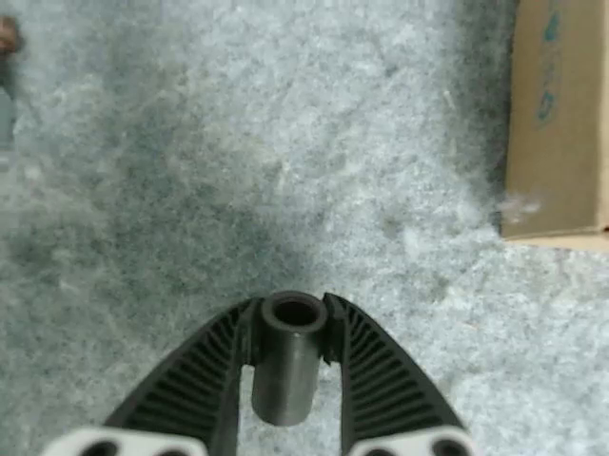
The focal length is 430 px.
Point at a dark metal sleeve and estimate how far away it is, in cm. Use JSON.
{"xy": [286, 380], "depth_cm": 11.5}
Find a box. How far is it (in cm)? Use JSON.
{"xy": [557, 180], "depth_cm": 11.4}
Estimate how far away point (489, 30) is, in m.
0.153
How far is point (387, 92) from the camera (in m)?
0.150
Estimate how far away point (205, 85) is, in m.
0.149
